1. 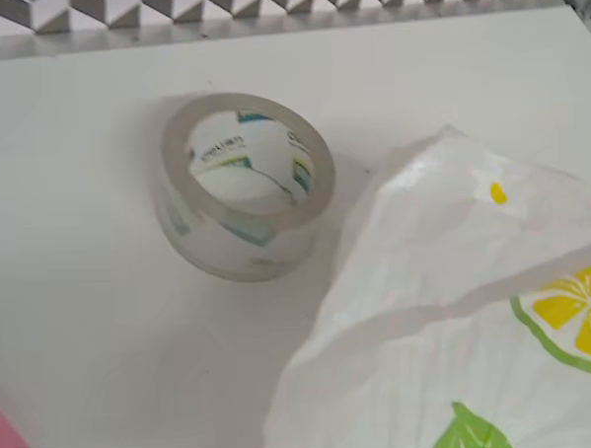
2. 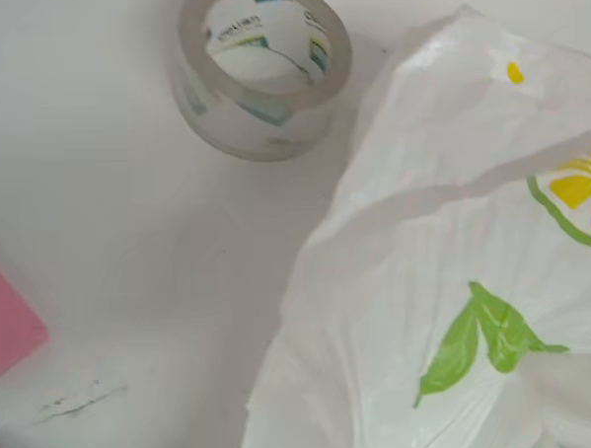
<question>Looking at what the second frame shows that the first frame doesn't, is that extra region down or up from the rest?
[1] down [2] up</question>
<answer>[1] down</answer>
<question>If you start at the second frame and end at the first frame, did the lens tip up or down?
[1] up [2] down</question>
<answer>[1] up</answer>
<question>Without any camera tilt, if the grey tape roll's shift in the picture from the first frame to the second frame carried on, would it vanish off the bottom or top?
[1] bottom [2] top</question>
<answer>[2] top</answer>
